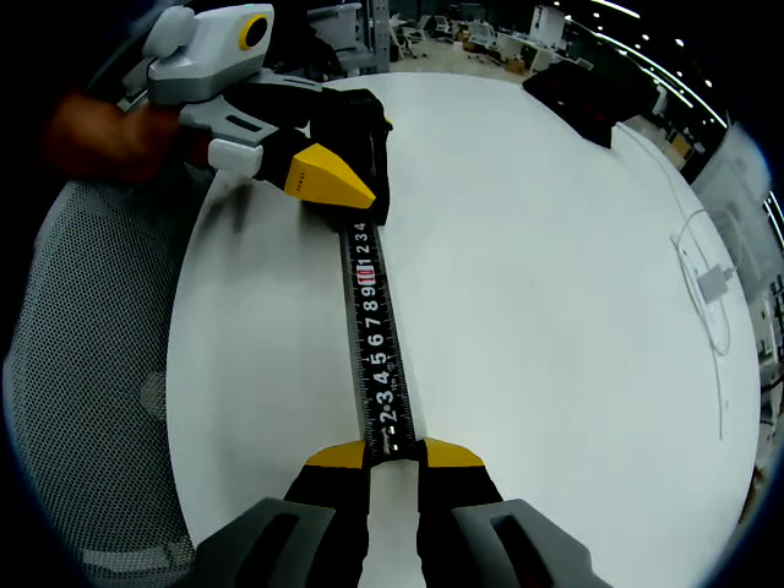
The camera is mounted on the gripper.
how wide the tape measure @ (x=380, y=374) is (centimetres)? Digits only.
2
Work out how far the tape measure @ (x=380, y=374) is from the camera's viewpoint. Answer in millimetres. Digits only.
117
